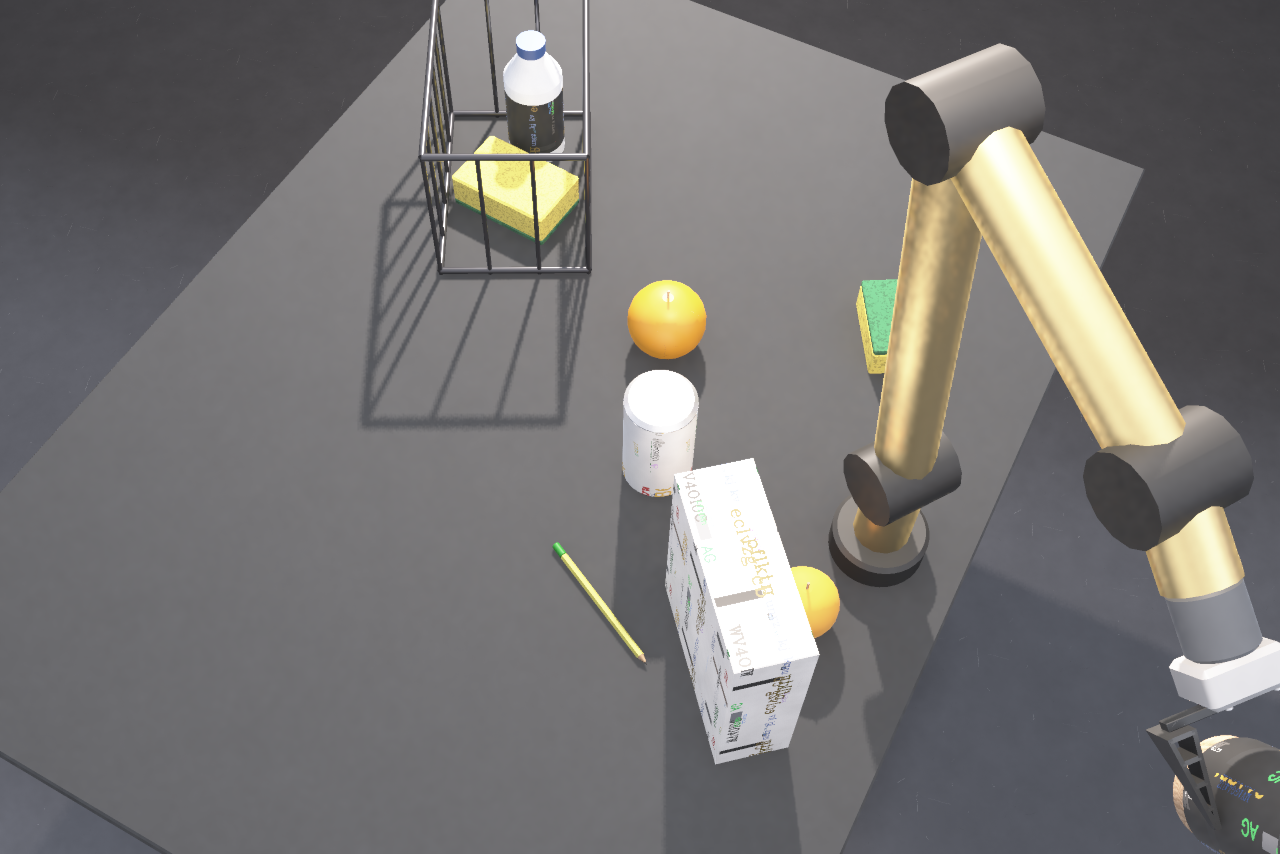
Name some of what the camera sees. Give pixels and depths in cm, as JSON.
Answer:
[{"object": "bottle", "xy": [534, 97], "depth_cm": 140.7}, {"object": "can", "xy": [658, 431], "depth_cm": 117.1}]

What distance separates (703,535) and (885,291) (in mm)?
445

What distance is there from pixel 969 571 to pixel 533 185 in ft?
3.16

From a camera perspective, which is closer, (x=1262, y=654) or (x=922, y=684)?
(x=1262, y=654)

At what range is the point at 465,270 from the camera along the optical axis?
4.600ft

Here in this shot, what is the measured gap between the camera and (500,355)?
4.445 ft

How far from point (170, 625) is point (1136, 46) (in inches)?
81.97

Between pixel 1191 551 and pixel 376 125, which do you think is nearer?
pixel 1191 551

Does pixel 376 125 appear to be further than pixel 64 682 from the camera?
Yes

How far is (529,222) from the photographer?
1409 mm

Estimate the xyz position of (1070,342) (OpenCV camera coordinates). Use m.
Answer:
(0.261, -0.051, 0.823)

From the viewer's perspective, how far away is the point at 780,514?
1265 millimetres

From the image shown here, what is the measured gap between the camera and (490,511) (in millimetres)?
1260

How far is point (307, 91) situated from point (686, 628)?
1.61 meters

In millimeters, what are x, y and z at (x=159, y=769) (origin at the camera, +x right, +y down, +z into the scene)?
(-399, 284, 1124)

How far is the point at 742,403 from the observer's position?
1330 millimetres

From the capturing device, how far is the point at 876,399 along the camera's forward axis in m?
1.34

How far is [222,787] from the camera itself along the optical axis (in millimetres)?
1117
